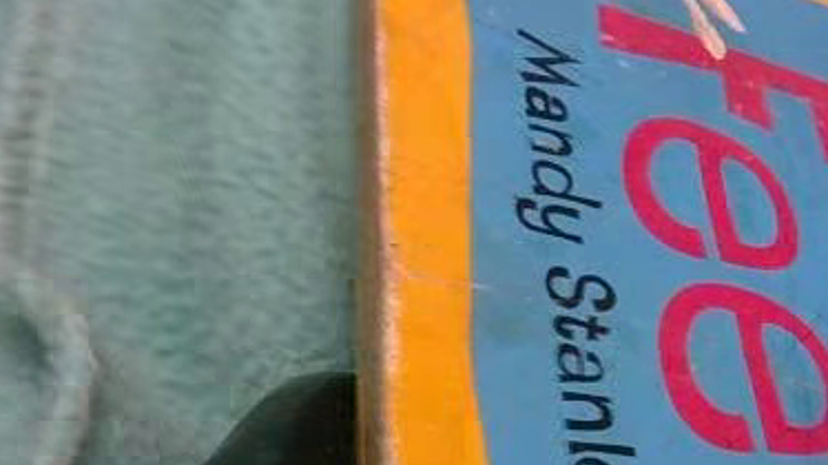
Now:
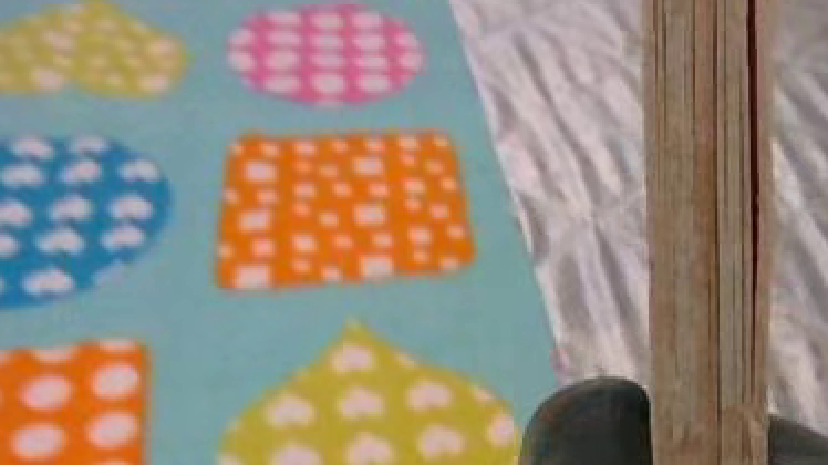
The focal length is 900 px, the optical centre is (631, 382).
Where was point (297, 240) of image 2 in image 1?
out of view
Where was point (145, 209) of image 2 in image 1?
out of view
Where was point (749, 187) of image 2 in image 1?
moved
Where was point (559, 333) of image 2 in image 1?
out of view
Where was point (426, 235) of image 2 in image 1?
out of view
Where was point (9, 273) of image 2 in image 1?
out of view
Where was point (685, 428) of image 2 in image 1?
moved
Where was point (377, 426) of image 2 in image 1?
out of view
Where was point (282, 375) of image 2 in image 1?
out of view
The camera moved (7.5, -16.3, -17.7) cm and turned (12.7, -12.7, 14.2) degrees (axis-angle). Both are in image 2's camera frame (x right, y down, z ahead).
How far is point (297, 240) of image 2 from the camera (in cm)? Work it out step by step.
In image 1: out of view, so can't triangulate
Depth ≈ 47.9 cm
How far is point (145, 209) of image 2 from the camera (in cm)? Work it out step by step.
In image 1: out of view, so can't triangulate
Depth ≈ 47.7 cm
